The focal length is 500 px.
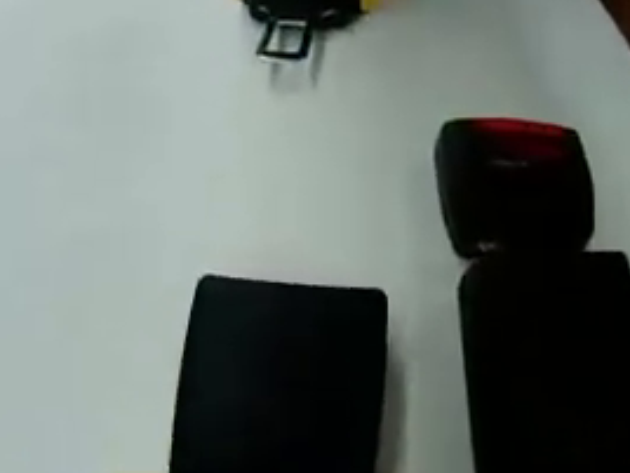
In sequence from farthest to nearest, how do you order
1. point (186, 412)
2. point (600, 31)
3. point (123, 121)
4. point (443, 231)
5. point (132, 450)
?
point (600, 31) → point (123, 121) → point (443, 231) → point (132, 450) → point (186, 412)

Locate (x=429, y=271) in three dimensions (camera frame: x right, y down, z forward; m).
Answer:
(0.040, 0.012, 0.172)

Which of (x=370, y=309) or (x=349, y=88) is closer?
(x=370, y=309)

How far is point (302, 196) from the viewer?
7.35 inches

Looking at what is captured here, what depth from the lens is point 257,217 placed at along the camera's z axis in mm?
182

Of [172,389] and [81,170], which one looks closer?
[172,389]

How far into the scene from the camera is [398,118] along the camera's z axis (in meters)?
0.208

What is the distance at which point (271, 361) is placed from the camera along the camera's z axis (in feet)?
0.362

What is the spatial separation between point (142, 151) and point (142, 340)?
0.083 metres

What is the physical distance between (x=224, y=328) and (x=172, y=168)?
0.330 feet

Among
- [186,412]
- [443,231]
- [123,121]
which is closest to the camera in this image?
[186,412]

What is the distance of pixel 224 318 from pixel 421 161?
0.380 ft

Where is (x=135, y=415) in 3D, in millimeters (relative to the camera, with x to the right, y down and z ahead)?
(-56, 57, 144)

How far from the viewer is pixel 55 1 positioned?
0.264m

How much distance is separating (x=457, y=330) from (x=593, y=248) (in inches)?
2.81

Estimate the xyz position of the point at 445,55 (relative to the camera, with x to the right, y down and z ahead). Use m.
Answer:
(0.066, -0.089, 0.231)

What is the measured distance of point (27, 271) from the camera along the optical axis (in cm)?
16.9

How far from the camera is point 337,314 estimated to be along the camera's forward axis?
116mm

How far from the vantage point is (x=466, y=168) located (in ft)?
0.497

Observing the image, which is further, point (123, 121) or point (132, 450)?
point (123, 121)

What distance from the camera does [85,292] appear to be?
0.165 metres

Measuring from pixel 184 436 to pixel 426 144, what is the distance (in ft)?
0.487

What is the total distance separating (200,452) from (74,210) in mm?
123
